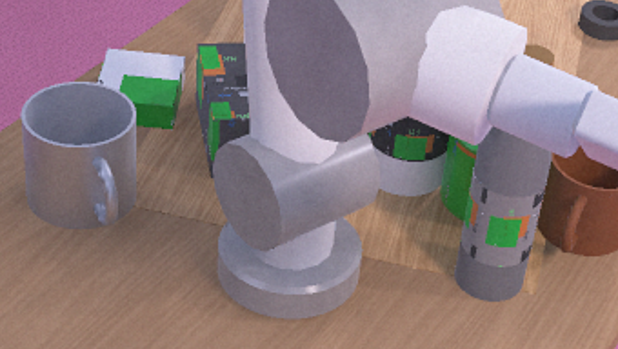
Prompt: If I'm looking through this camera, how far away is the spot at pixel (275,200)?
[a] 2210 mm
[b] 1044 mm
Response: b

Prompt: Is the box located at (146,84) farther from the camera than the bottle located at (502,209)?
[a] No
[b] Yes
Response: b

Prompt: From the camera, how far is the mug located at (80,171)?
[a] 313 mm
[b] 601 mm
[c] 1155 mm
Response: c

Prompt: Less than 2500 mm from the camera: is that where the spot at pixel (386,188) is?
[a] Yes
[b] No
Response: a

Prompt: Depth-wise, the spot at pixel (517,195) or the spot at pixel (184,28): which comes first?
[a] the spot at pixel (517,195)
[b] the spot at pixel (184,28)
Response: a

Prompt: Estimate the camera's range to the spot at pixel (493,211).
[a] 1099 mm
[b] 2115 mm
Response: a

